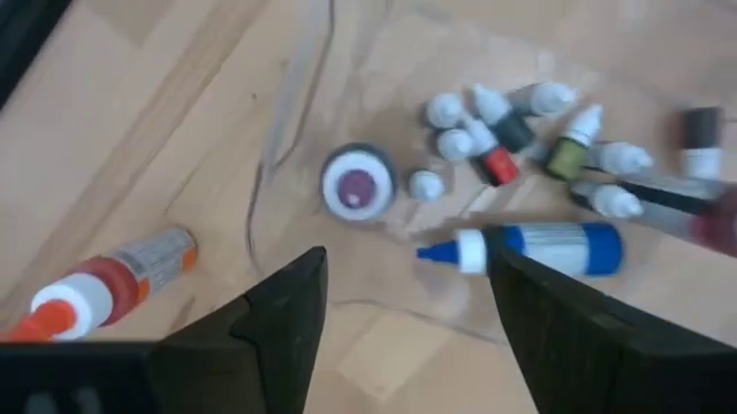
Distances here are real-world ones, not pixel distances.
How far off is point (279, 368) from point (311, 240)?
0.604ft

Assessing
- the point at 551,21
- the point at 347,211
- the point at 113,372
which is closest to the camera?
the point at 113,372

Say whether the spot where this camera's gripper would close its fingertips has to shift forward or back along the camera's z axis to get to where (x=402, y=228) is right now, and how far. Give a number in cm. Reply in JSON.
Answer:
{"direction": "forward", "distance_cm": 14.4}

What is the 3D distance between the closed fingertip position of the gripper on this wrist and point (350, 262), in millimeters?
151

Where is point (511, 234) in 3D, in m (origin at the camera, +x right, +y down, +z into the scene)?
(0.087, 0.017, 0.225)

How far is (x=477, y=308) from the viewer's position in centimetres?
26.3

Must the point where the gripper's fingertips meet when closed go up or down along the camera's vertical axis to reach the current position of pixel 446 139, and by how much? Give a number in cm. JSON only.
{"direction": "up", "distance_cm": 5.6}

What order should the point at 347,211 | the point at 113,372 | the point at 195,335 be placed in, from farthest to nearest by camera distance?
the point at 347,211
the point at 195,335
the point at 113,372

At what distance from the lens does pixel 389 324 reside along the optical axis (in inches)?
10.44

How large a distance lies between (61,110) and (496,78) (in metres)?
0.282

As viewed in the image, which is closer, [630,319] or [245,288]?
[630,319]

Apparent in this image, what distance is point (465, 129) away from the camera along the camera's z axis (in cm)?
21.8

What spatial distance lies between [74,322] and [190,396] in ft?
0.546

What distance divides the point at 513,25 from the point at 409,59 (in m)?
0.068

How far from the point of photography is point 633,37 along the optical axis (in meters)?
0.232

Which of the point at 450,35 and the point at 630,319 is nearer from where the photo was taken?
the point at 630,319

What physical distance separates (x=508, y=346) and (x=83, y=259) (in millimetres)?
307

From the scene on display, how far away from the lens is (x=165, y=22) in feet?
0.759

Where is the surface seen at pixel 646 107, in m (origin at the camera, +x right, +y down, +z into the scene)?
(0.181, -0.064, 0.239)

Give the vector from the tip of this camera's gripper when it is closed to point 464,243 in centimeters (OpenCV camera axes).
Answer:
(4.8, 0.4, 11.7)

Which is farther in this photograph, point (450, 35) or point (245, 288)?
point (245, 288)

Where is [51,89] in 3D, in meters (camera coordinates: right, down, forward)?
(-0.204, -0.076, 0.239)

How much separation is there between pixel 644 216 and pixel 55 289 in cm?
30.9

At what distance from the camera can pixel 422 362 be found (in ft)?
0.888

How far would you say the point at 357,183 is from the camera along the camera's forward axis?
150 mm

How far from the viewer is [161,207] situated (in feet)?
0.821

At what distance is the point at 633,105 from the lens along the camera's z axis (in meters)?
0.239
